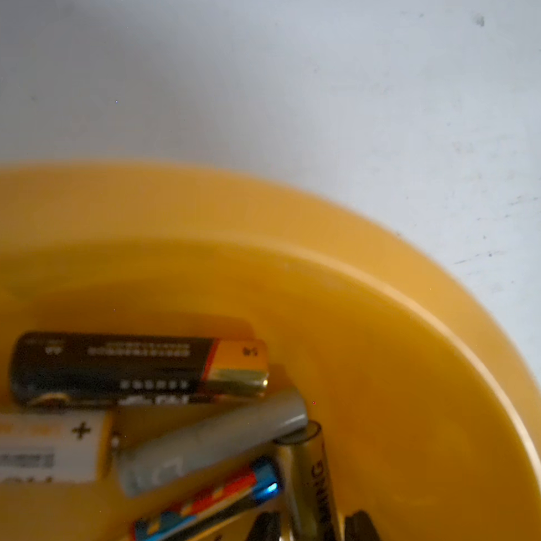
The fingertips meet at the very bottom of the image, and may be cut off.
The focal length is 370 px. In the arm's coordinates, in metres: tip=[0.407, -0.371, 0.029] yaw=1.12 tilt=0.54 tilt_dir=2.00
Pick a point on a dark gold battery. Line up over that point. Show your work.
Dark gold battery: at (299, 448)
Where the gripper would land: (315, 527)
Gap right in the picture: about -0.005 m
Gap up in the picture: about 0.021 m
Picture right, in the arm's axes = (cos(yaw), sin(yaw)) = (cos(1.12), sin(1.12)) = (0.436, 0.900)
Picture up, in the arm's axes = (-sin(yaw), cos(yaw)) = (-0.900, 0.436)
Move = gap right * picture right + gap up * picture up = -0.005 * (0.436, 0.900) + 0.021 * (-0.900, 0.436) = (-0.021, 0.005) m
Target = tip + move = (0.407, -0.371) + (-0.021, 0.005) = (0.386, -0.366) m
Distance to move = sqrt((-0.021)^2 + 0.005^2) = 0.022 m
Lined up already (within 0.02 m)? 0.022 >= 0.02, so no
